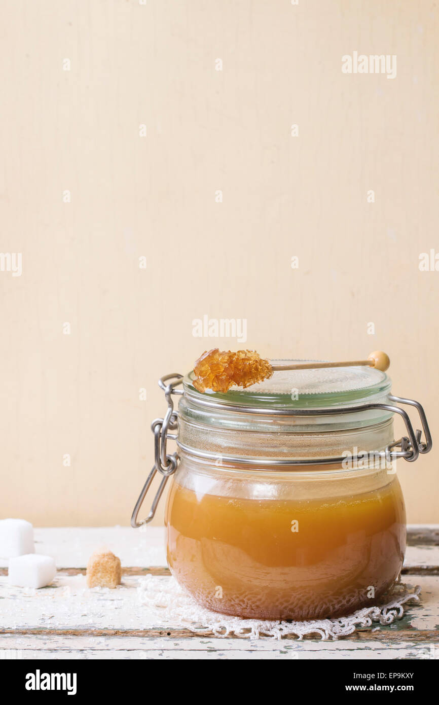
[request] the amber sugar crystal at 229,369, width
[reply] 0.016 m
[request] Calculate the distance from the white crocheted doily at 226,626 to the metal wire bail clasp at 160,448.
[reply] 0.082 m
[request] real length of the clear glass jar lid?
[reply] 0.086 m
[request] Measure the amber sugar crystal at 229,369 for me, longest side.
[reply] 0.032 m
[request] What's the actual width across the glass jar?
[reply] 0.118 m
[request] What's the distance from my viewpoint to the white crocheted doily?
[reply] 0.461 m
